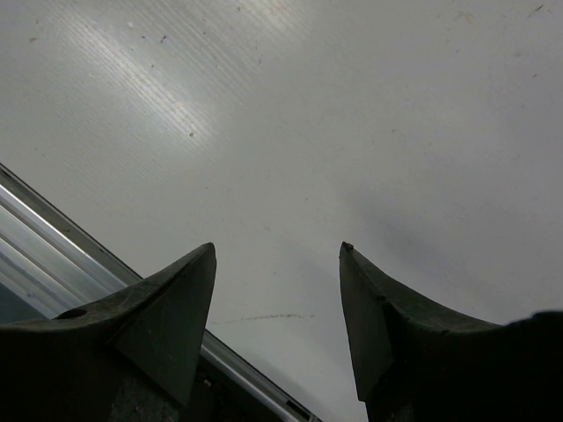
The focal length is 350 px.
How much further away from here is the metal rail @ (53, 237) than the point at (250, 106)? Answer in inches.
Answer: Approx. 1.8 inches.
Could you tell me how far apart the metal rail @ (53, 237) and the point at (253, 83) really are? Answer in inches.
Answer: Approx. 9.2 inches.
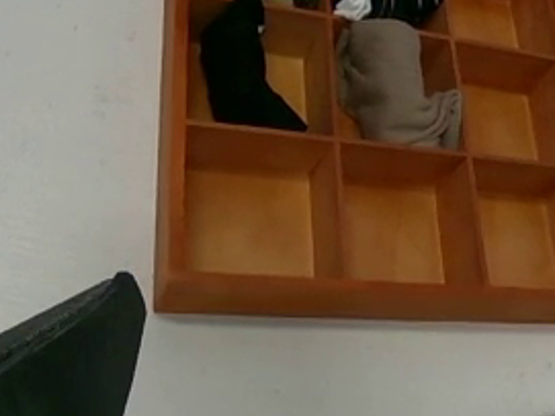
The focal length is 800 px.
How much further away from here is the point at (461, 13) than the point at (349, 7)? Answer in inches.
Answer: Approx. 3.8 inches.
Could you tell me how far apart the point at (429, 330) and the point at (72, 386) really are? Answer in inches.
Answer: Approx. 14.3 inches.
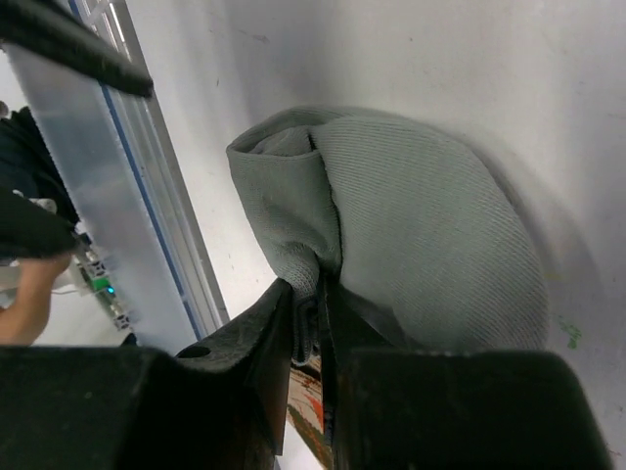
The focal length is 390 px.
How much further away from here is the point at (193, 221) than the point at (389, 255)? Answer in inches.
Answer: Approx. 6.0 inches.
Could you tell me how far apart the grey sock @ (430, 235) and the point at (389, 255) really are? Answer in inches.
Answer: Approx. 0.6 inches.
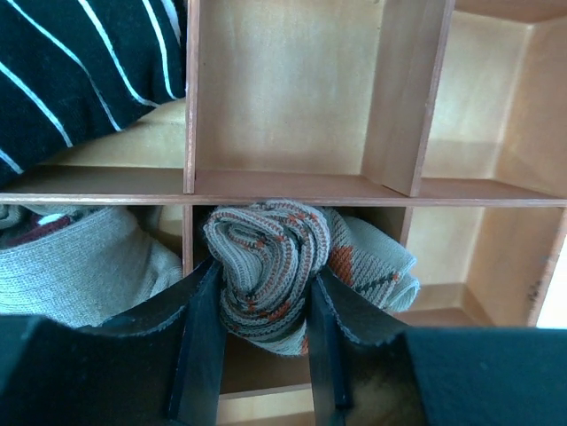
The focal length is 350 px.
How much further away from here is the point at (382, 27) than the tan argyle sock @ (267, 240)? Answer in inches.
Answer: Approx. 1.2 inches.
Could you tell me how far apart the tan argyle sock @ (267, 240) and the point at (310, 86) really are? Answer in inches.
Answer: Approx. 3.0 inches.
